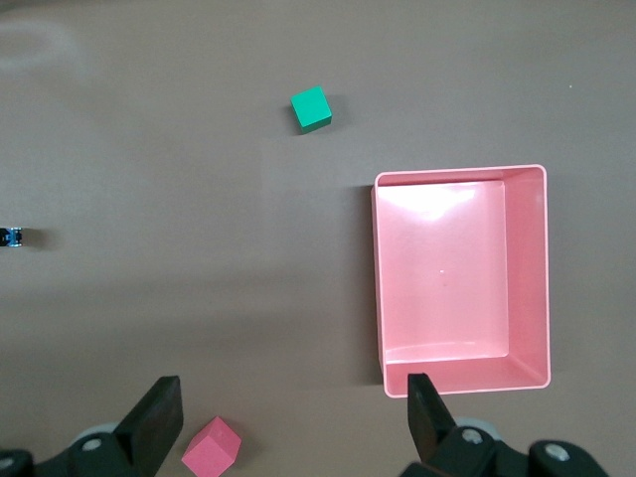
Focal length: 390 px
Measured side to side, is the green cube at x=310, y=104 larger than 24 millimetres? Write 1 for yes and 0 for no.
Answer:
1
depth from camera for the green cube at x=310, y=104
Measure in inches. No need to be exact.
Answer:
It's about 23 inches away.
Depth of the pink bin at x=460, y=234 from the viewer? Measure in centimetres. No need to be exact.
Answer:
Roughly 64 centimetres from the viewpoint.
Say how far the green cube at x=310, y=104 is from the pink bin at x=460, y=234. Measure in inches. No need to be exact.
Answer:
Around 13 inches.
